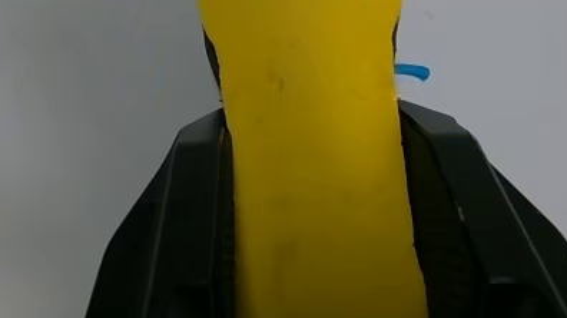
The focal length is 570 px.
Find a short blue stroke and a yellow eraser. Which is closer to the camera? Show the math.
Short blue stroke: pixel (413, 73), depth ≈ 12.5 cm
Yellow eraser: pixel (315, 162), depth ≈ 8.0 cm
Depths: 8.0 < 12.5
Closer: yellow eraser
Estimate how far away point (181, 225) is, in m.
0.066
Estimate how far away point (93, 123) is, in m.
0.122
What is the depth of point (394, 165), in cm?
8.1
